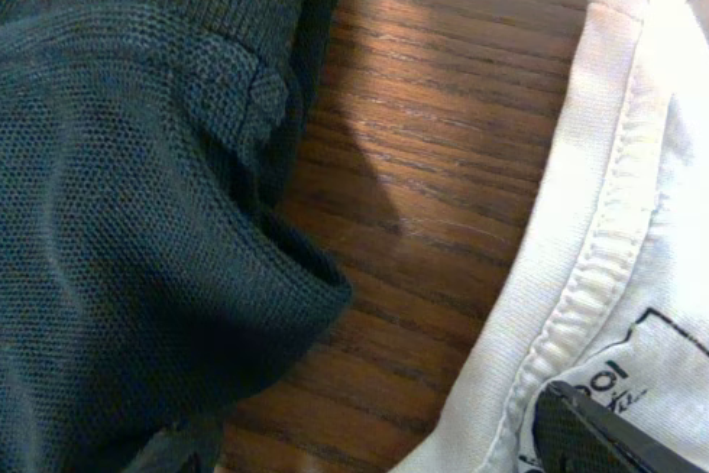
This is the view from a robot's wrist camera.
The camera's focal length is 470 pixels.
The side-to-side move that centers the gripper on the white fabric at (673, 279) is 0.061 m right.
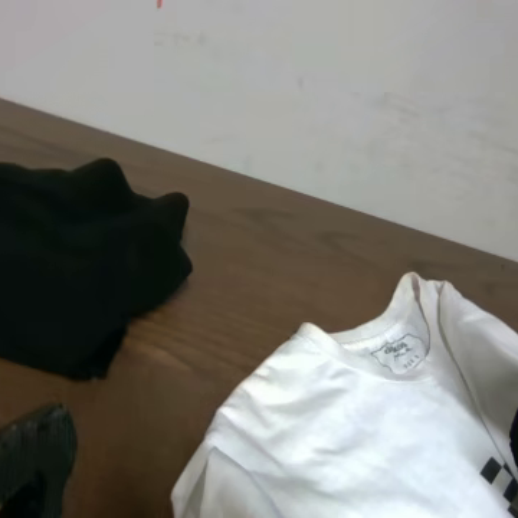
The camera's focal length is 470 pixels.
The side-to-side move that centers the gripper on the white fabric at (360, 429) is 0.042 m right.
